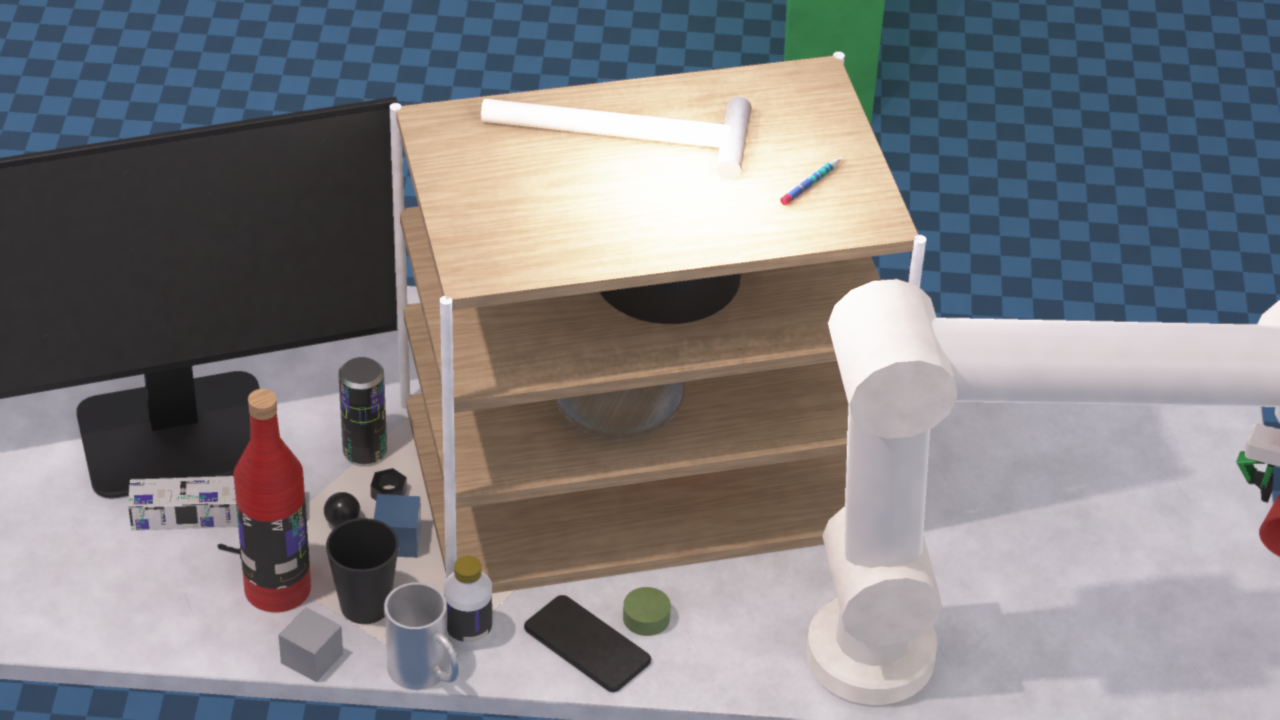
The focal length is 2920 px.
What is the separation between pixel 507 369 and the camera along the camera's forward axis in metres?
3.135

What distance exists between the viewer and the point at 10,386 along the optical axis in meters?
3.351

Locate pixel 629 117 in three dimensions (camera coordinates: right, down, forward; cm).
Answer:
(-1.1, -26.4, 317.5)

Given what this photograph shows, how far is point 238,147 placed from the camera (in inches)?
126.26

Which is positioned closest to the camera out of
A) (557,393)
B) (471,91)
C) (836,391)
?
(557,393)

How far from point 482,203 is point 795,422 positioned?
462mm

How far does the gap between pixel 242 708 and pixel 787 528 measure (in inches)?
49.83

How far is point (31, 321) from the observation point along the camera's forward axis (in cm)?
329.3

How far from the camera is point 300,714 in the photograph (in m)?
4.338

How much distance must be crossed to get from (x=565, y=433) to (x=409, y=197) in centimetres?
197.8

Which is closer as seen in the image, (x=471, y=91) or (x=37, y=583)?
(x=37, y=583)

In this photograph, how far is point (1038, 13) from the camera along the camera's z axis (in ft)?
18.513

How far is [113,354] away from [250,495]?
0.312 meters

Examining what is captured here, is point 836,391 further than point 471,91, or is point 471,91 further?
point 471,91

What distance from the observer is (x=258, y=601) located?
3.283 m

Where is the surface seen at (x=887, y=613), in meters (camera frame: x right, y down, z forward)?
(0.265, 0.272, 3.129)

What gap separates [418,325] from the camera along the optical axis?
339.7cm

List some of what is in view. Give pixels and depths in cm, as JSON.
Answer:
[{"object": "hammer", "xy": [636, 127], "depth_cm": 317.0}, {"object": "pen", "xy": [809, 182], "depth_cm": 313.1}]
